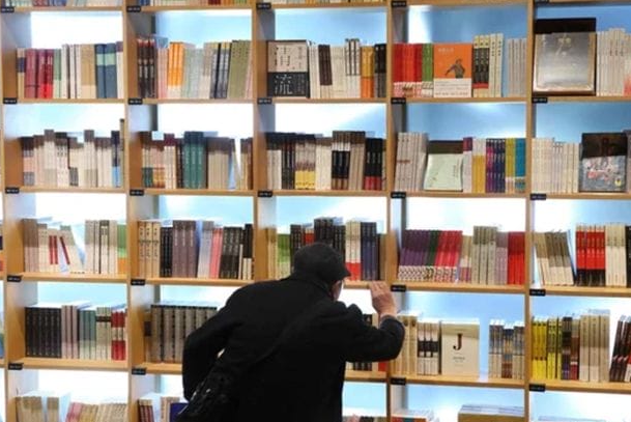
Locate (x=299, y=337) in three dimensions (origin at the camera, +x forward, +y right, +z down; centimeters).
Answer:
(375, -5, 44)

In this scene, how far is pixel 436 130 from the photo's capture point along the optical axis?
18.2 feet

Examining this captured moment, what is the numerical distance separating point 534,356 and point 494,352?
0.19m

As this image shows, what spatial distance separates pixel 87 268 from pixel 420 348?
5.81 feet

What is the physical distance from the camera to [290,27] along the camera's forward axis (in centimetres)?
568

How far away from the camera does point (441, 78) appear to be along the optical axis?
5146 millimetres

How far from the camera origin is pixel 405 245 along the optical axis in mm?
5262

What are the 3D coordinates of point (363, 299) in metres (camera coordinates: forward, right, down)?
(5.67, 0.25, 0.46)

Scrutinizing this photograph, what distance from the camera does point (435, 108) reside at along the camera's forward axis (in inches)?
218

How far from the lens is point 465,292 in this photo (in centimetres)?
538

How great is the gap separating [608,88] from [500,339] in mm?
1285

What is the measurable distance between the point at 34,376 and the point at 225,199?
141 cm

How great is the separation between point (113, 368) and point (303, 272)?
76.6 inches

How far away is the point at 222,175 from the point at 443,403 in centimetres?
166

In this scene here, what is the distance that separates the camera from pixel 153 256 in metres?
5.51

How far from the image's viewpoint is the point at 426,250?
17.2 ft

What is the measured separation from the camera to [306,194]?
17.4 feet

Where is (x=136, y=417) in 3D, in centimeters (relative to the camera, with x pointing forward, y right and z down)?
(553, -92, 106)
